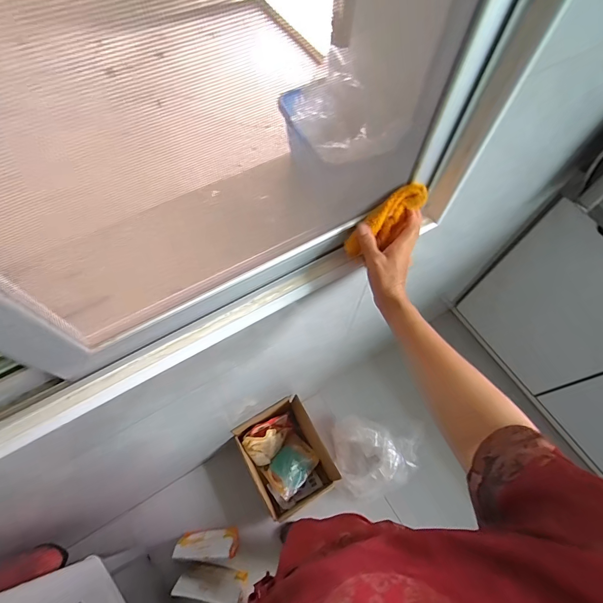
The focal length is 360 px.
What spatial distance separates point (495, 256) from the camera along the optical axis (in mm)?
1268

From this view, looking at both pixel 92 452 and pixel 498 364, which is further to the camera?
pixel 498 364

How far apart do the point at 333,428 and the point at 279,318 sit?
0.469 metres

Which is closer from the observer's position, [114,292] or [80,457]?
[114,292]

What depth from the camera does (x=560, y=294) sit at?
115.7 cm

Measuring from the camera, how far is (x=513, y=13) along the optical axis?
351 millimetres

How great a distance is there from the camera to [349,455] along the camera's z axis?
1320 millimetres

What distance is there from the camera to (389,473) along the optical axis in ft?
3.880

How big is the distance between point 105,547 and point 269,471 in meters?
0.532

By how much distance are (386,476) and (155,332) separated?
0.997 meters

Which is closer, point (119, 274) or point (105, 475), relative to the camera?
point (119, 274)

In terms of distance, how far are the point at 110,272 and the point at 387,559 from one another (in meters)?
0.554

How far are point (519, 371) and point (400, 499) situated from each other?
2.332 feet

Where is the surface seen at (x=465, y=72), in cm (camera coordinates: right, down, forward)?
(18.0, -25.2, 39.0)

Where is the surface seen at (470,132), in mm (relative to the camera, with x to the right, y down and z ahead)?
(225, -225, 473)

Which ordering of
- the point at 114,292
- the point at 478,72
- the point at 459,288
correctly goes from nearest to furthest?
the point at 478,72
the point at 114,292
the point at 459,288

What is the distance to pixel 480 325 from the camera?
1.510m

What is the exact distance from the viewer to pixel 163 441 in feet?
3.888

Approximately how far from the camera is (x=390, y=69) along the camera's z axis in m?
0.608

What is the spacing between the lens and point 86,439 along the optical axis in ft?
3.386

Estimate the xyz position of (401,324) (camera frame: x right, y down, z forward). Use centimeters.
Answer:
(13.7, 3.1, 48.7)

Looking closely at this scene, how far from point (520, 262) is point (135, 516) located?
1.520 m

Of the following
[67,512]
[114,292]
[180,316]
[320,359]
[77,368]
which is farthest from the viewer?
[320,359]
